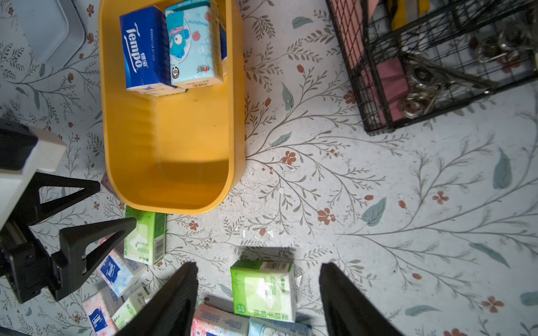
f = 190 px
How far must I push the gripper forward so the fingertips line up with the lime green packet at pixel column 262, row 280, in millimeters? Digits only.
75
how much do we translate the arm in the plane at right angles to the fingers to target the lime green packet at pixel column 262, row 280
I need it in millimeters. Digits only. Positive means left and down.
(-1, 119)
